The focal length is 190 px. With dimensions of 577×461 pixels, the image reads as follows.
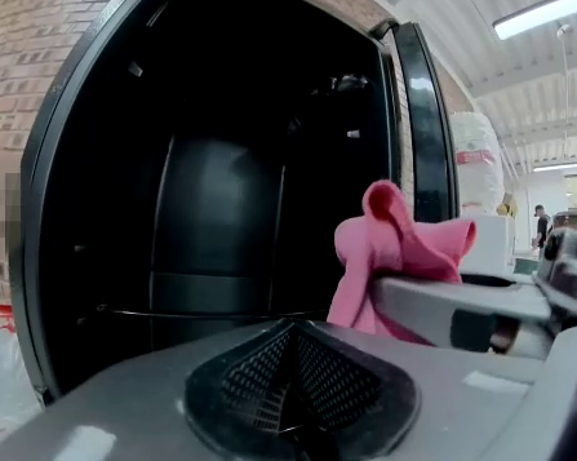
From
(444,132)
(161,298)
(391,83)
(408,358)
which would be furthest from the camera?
(161,298)

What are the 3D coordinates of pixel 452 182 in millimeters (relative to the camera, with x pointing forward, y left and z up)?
(163, -170, 49)

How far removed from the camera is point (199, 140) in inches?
15.99

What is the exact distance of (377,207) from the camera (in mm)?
100

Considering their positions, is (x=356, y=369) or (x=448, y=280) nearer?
(x=356, y=369)

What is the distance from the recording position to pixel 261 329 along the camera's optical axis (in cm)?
9.7

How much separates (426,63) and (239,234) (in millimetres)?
467

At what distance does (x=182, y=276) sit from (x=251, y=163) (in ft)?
1.016

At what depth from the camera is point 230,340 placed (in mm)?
83

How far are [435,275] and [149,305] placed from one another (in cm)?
49.1

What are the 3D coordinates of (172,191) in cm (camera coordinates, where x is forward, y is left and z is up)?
(38.6, 25.4, 8.3)

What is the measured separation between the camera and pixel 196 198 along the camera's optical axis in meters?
0.410

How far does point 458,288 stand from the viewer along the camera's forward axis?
0.076 metres

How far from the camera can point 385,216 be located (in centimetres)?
10.0

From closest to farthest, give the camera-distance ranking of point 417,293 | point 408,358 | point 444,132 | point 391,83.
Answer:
point 408,358 < point 417,293 < point 444,132 < point 391,83

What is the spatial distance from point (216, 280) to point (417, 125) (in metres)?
0.467

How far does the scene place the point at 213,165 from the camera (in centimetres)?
42.3

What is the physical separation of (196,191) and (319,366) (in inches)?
16.61

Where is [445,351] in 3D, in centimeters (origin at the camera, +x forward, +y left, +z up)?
(5.8, -6.3, -4.9)

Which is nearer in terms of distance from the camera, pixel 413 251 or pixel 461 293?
pixel 461 293

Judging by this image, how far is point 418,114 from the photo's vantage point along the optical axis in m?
0.187

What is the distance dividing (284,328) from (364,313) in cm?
5.3

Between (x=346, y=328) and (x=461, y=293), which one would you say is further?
(x=346, y=328)
